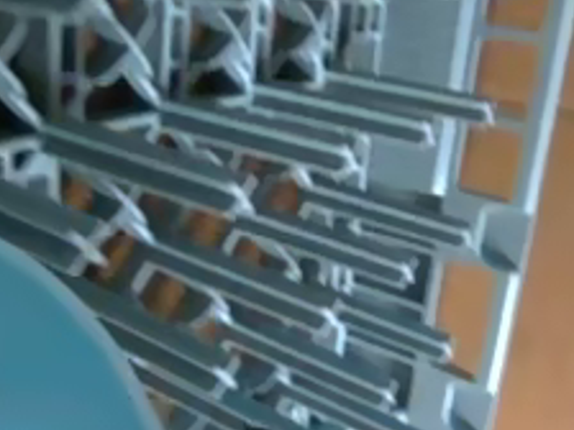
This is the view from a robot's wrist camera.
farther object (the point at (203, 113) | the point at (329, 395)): The point at (329, 395).
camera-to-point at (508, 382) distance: 625 millimeters.
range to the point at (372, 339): 421 millimeters.
